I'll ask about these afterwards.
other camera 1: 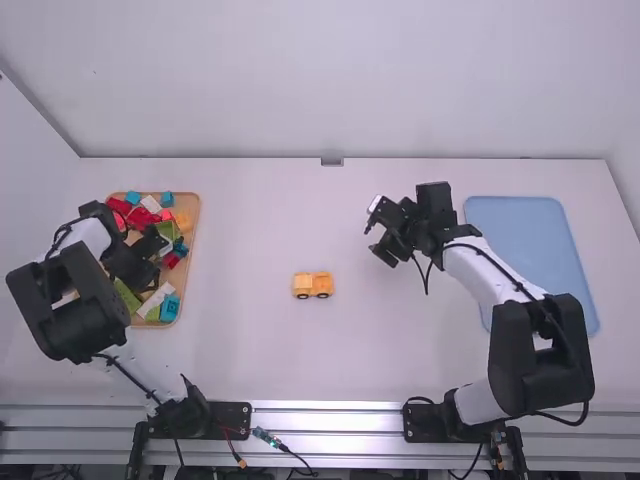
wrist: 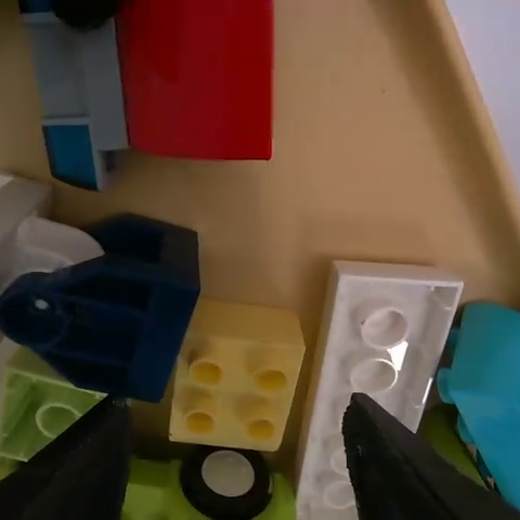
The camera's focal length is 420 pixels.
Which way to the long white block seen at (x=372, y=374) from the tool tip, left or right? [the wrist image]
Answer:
right
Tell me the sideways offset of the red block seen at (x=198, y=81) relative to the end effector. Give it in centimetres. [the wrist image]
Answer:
0.7 cm left
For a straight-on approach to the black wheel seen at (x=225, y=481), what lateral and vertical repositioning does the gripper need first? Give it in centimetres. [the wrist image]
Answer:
0.3 cm left and 4.6 cm down
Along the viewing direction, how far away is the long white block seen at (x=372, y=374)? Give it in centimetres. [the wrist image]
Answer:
12.3 cm
